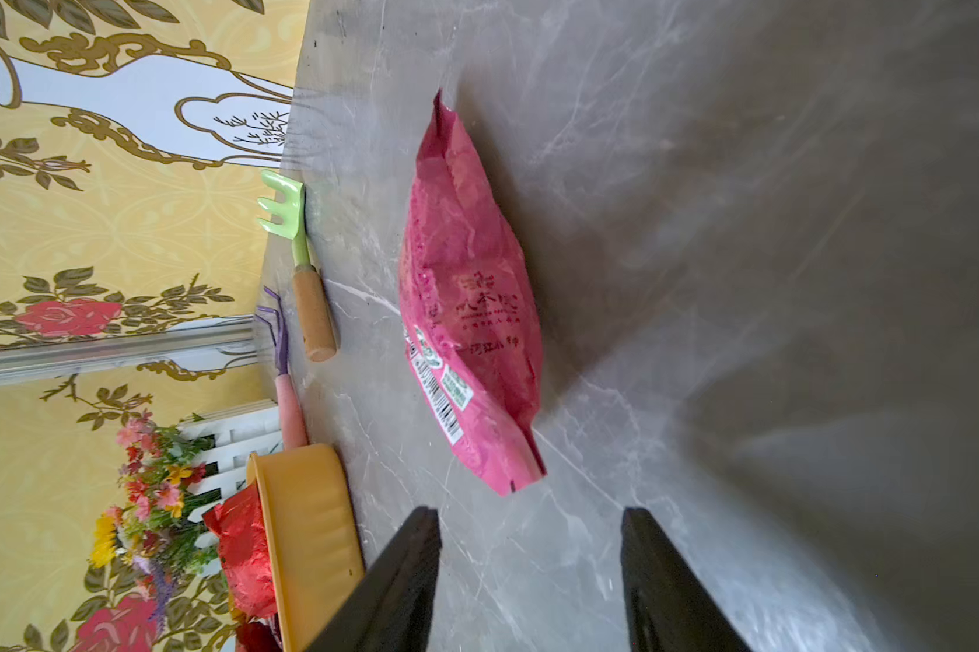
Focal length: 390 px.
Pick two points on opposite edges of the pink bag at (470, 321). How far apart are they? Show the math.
Real span ≈ 12.7 cm
Endpoints: (432, 118), (503, 495)
Apparent span = √((503 − 432)² + (495 − 118)²) = 384 px
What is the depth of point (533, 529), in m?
0.161
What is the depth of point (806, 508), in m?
0.087
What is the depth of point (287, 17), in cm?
35.9
